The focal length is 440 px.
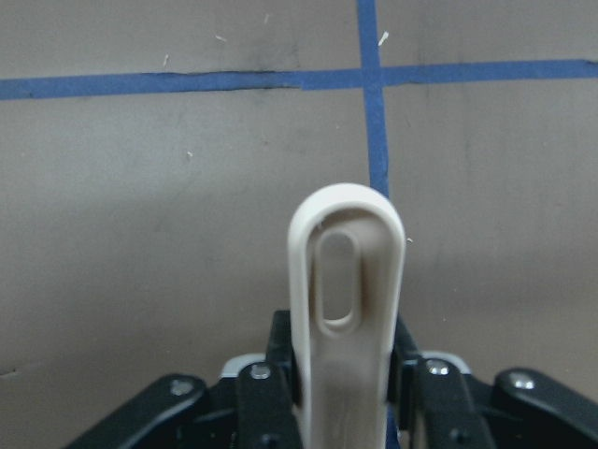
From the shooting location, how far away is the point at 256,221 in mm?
225

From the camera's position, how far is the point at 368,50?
0.23 metres

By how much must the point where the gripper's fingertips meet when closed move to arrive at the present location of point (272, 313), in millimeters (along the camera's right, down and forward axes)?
(-29, 9, 69)

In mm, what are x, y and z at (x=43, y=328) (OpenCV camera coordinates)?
(-131, 53, 217)

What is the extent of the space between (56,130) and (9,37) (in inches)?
1.92

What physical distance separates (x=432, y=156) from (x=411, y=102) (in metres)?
0.03

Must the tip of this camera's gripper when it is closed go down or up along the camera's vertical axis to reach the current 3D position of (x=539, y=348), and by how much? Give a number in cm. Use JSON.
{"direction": "down", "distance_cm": 3.1}

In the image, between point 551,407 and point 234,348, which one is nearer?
point 551,407

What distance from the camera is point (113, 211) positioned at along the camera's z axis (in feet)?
0.71

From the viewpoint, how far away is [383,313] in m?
0.13

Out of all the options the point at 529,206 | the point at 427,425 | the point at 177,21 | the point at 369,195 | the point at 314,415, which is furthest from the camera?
the point at 529,206

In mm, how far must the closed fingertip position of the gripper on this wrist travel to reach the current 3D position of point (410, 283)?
88

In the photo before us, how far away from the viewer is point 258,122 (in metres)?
0.22

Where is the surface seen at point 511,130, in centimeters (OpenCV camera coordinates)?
(11.1, -5.0, 23.6)

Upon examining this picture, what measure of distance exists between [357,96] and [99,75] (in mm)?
129

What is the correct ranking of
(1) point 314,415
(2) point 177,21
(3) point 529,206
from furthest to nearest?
(3) point 529,206
(2) point 177,21
(1) point 314,415

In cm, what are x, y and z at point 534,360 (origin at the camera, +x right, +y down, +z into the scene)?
(12.7, 7.7, 24.3)

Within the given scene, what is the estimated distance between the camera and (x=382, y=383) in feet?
0.47

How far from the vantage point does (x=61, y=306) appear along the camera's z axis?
218 millimetres

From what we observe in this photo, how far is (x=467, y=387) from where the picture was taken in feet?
0.33

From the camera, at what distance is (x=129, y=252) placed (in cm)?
22.0

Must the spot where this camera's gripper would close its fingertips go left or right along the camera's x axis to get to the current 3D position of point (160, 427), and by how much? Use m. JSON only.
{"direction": "left", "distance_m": 0.042}

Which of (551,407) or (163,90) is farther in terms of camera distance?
(163,90)

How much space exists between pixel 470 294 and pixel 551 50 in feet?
0.46

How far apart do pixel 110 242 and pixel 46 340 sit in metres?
0.06

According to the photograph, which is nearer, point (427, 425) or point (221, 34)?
point (427, 425)

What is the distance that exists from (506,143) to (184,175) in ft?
0.56
